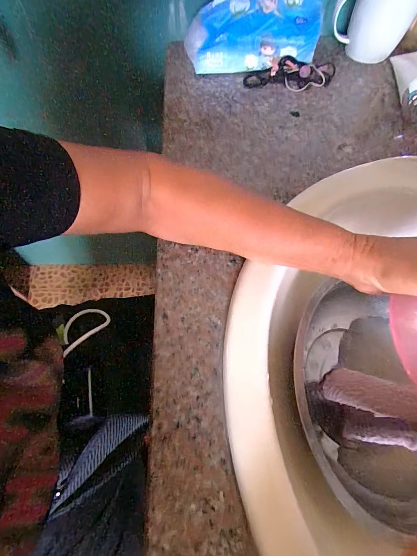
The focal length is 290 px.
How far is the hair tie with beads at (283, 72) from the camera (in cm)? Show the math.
Edge pixels: (245, 75), (330, 82)
True span ≈ 13.5 cm
Apparent span = √((330 − 245)² + (82 − 75)²) = 85 px
Depth = focal length × true span / apparent span = 290 × 13.5 / 85 = 46.1 cm
